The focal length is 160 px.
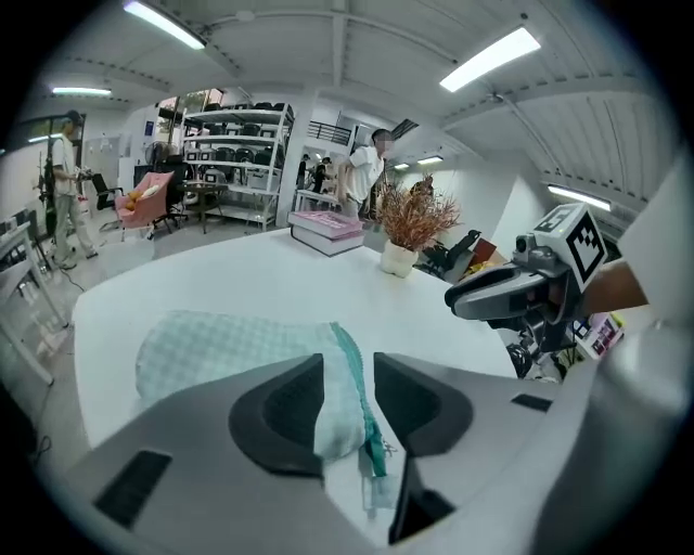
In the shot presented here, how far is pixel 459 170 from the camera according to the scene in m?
3.14

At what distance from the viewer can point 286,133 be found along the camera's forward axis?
7.111 ft

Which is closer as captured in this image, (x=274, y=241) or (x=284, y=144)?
(x=274, y=241)

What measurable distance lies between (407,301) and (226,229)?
9.214 ft

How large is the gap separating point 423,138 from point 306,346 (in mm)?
4977

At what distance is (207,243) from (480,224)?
14.626 feet

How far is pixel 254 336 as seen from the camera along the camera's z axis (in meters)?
0.17

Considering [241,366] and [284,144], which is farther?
[284,144]

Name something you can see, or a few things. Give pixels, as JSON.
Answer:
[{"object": "pouch", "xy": [217, 345]}]

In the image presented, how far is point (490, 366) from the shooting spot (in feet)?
0.72

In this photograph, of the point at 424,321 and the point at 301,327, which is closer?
the point at 301,327

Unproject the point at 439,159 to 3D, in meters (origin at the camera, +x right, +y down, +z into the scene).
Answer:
(2.313, -2.963, 3.300)

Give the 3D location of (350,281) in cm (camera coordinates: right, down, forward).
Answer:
(0.5, 1.0, 35.6)

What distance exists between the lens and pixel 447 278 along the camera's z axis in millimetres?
2869

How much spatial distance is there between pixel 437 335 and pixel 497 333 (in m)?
0.22

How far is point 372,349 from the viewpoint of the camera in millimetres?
209

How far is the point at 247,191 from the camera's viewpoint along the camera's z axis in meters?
2.04

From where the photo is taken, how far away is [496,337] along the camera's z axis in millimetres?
302
